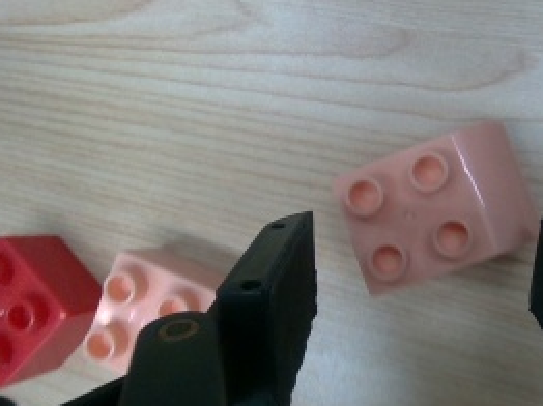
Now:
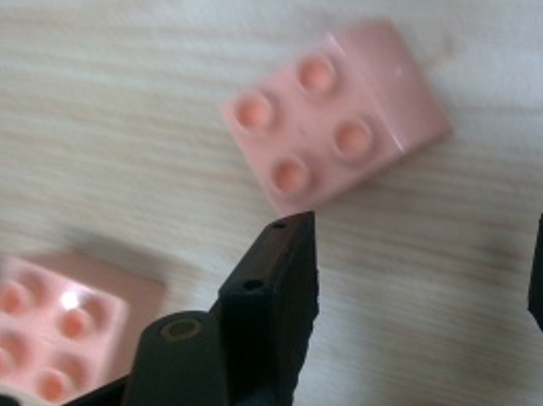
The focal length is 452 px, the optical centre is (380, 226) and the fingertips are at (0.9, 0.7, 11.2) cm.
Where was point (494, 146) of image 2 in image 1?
out of view
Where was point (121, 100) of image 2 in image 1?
[215, 115]
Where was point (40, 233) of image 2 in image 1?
[138, 232]
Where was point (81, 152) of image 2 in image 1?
[177, 160]
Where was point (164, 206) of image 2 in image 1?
[250, 209]
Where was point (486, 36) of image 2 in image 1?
out of view
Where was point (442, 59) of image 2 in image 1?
[517, 74]
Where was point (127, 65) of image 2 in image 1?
[222, 83]
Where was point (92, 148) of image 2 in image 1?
[187, 156]
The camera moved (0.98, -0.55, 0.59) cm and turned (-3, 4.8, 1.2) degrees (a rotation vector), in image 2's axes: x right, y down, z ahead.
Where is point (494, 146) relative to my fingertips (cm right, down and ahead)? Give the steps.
Same point in image 1: out of view, so can't triangulate
Estimated depth ~ 11.9 cm
Right of the camera = (x - centre x) * depth / focal length = (494 - 380) * 11.9 / 452 = 3.0 cm
Down from the camera = (y - centre y) * depth / focal length = (146 - 226) * 11.9 / 452 = -2.1 cm
Offset = (right, down, depth) - fingertips = (3.0, -2.1, 11.9) - (0.9, 0.7, 11.2) = (2.1, -2.8, 0.7) cm
Between the fingers? no
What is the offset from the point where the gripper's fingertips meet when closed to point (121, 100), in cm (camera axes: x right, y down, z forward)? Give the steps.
Same point in image 1: (215, 115)
Lens distortion: small
Without the rotation = (215, 115) rotated by (3, -4.8, -1.2) degrees = (165, 89)
Parallax in x = 165 - 121 = 44 px
Pixels from centre = 165 - 380 = -215 px
Depth = (focal length * move right - pixels from centre * move ahead) / parallax = (452 * 0.98 - (-215) * 0.59) / 44 = (442.96 - (-126.85)) / 44 = 569.81 / 44 = 13.0 cm
Right of the camera = (x - centre x) * depth / focal length = (121 - 380) * 13.0 / 452 = -7.4 cm
Down from the camera = (y - centre y) * depth / focal length = (100 - 226) * 13.0 / 452 = -3.6 cm
Offset = (right, down, depth) - fingertips = (-7.4, -3.6, 13.0) - (0.9, 0.7, 11.2) = (-8.3, -4.3, 1.8) cm
Between the fingers? no
